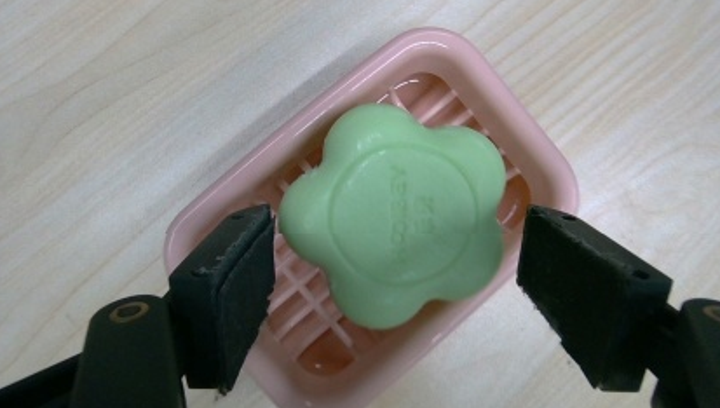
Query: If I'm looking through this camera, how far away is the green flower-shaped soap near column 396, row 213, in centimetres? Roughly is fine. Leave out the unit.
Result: 10
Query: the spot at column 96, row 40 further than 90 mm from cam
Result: Yes.
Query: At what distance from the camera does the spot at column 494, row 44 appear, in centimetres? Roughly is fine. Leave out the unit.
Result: 15
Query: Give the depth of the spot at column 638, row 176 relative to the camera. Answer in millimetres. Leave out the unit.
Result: 158
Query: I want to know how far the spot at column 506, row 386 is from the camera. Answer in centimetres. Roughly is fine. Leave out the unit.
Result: 15
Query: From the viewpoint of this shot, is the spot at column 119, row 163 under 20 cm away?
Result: Yes.
